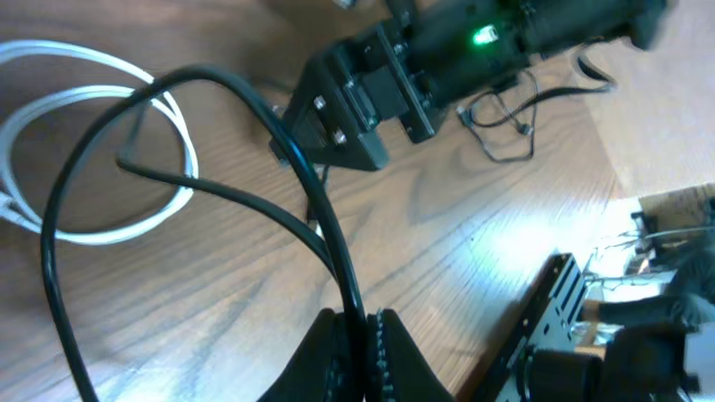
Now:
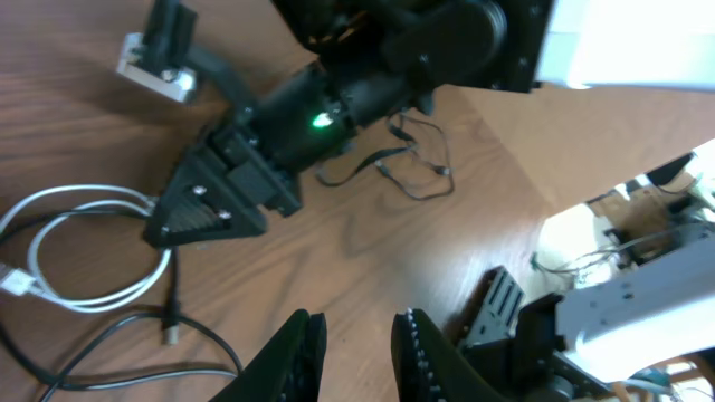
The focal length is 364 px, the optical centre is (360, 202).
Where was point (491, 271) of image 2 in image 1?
[556, 258]
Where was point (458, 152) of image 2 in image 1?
[543, 109]
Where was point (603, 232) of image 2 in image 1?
[631, 215]
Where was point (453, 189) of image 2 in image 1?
[532, 153]
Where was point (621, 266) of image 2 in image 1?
[639, 251]
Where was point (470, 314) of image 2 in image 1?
[531, 305]
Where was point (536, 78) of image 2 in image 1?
moved
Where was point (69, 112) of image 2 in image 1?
out of view
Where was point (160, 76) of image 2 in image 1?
moved
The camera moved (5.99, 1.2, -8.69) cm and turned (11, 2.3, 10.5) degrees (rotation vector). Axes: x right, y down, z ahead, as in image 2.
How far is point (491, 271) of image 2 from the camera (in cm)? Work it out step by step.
Same point in image 1: (556, 258)
Lens distortion: small
Without the rotation = (556, 258) rotated by (-11, -2.3, -10.5) degrees = (558, 293)
Shift in x = 558 - 491 = 67 px
Pixels from centre = 558 - 360 = 198 px
Depth = (focal length * move right - pixels from centre * move ahead) / shift = (364 * 5.99 - 198 * (-8.69)) / 67 = (2180.36 - (-1720.62)) / 67 = 3900.98 / 67 = 58.2 cm
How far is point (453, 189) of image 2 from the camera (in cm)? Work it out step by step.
Same point in image 1: (532, 153)
Lens distortion: small
Without the rotation = (532, 153) rotated by (-11, -2.3, -10.5) degrees = (507, 195)
Shift in x = 507 - 453 = 54 px
Pixels from centre = 507 - 360 = 147 px
Depth = (focal length * move right - pixels from centre * move ahead) / shift = (364 * 5.99 - 147 * (-8.69)) / 54 = (2180.36 - (-1277.43)) / 54 = 3457.79 / 54 = 64.0 cm
